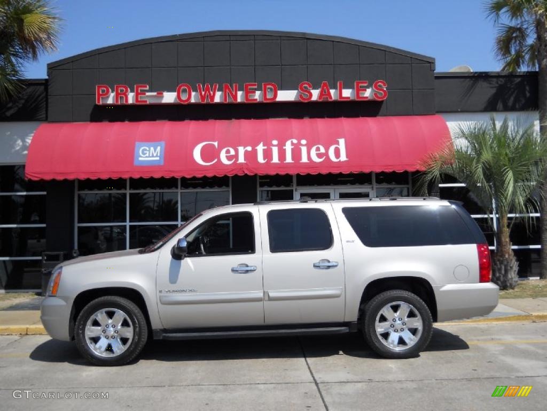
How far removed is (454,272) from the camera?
21.3 feet

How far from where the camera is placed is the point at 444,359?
645cm

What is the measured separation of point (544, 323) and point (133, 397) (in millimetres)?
6832

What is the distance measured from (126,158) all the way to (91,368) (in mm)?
6116

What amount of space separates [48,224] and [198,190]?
12.1 feet

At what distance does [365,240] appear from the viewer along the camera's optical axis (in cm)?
654

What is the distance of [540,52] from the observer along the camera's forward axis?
40.9 feet

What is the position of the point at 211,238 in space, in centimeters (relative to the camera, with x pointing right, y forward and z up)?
(-87, 718, -47)

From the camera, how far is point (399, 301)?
6.42 metres

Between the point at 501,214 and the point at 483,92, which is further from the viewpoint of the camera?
the point at 483,92

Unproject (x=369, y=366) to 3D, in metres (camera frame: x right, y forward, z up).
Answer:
(1.16, 6.21, -1.93)

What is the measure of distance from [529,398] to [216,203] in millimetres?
8934

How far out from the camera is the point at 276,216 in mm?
6637

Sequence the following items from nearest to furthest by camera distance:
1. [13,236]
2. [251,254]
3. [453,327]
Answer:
[251,254]
[453,327]
[13,236]

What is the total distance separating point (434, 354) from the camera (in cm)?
673

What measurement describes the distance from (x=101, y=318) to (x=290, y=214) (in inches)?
106

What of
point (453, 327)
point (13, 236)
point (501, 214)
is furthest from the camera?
point (13, 236)

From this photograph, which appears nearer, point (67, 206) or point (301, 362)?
point (301, 362)

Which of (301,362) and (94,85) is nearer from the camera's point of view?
(301,362)

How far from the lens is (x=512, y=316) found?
8734 millimetres

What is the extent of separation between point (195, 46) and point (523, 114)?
8425 mm

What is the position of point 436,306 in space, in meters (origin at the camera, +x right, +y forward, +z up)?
(2.06, 6.53, -1.28)

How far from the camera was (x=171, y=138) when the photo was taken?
11812mm
